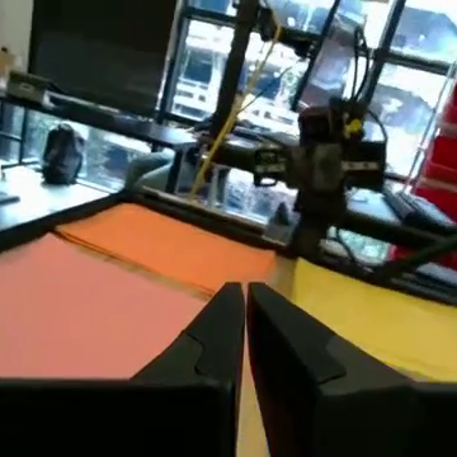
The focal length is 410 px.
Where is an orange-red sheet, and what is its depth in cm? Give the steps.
Location: (130, 232)
Edge pixels: (85, 219), (263, 280)
Apparent span = sqrt((263 - 85)^2 + (280 - 219)^2) = 188 px
Physical span ≈ 30.8 cm
Distance from the camera = focal length * physical span / apparent span = 410 * 30.8 / 188 = 67.2 cm
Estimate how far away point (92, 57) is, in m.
3.197
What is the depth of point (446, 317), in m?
0.683
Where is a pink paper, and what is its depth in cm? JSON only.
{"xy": [42, 315], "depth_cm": 42.1}
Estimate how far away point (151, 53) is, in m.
3.170
